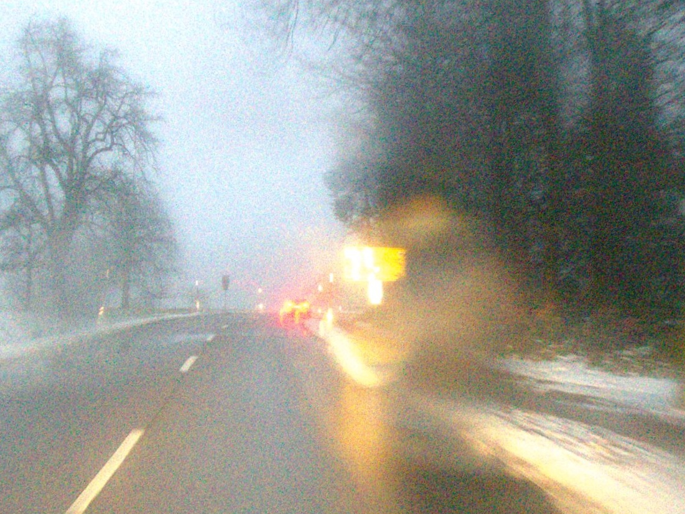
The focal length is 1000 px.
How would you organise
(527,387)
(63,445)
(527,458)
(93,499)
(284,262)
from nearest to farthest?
(93,499) → (527,458) → (63,445) → (527,387) → (284,262)

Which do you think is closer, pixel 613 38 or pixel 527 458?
pixel 527 458

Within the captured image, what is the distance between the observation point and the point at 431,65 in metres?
26.2

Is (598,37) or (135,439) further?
(598,37)

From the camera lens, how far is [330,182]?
54.8 m

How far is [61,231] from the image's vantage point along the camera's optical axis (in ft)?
176

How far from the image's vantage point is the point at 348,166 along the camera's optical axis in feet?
179

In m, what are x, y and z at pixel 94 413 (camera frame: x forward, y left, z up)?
(12.27, 3.06, -1.85)

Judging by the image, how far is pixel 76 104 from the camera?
53133 millimetres

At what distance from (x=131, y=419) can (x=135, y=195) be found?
4512 centimetres

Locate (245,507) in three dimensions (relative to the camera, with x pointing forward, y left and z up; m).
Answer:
(7.08, 0.69, -1.70)

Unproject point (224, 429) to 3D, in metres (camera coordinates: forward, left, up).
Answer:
(10.92, 1.29, -1.80)

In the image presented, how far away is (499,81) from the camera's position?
31359 millimetres

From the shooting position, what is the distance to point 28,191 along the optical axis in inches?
2037

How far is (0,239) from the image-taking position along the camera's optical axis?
46.4 meters

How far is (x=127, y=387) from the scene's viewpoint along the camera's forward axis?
15.2 meters

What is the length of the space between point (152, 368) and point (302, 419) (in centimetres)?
785

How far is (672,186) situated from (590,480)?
23.9ft

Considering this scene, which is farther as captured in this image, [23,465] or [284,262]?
[284,262]

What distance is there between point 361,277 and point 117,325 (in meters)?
19.8

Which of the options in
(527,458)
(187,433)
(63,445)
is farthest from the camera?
(187,433)

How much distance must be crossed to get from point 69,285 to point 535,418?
148ft

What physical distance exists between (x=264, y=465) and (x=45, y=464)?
1.91m
